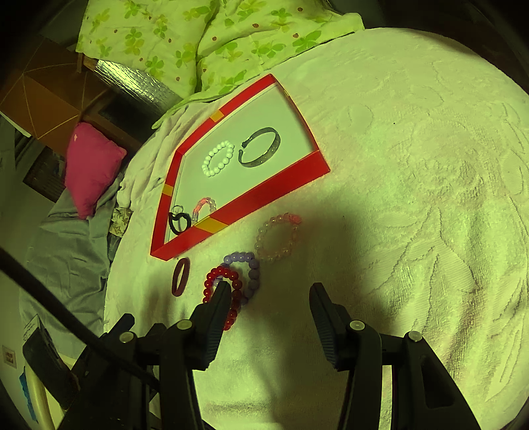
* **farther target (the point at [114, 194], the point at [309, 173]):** point at [114, 194]
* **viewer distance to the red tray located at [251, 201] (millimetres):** 197
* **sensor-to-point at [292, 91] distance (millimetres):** 280
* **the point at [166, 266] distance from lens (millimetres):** 292
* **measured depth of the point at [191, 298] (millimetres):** 227
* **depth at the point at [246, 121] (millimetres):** 300
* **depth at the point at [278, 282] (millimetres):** 166
